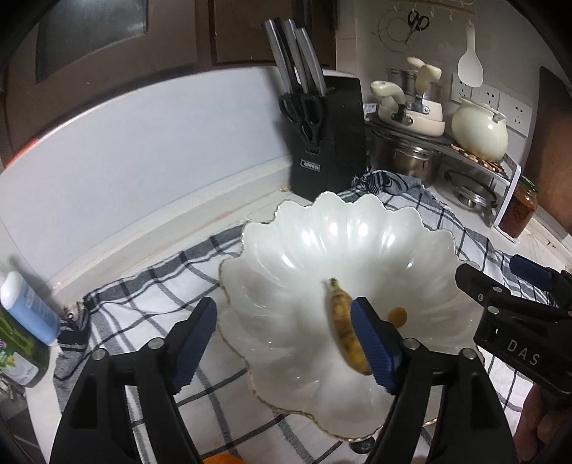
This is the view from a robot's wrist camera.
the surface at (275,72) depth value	30cm
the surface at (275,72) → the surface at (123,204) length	33cm
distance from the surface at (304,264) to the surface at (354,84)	31cm
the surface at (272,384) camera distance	14cm
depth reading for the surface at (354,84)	29cm
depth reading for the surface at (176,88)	22cm
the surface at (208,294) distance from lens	26cm
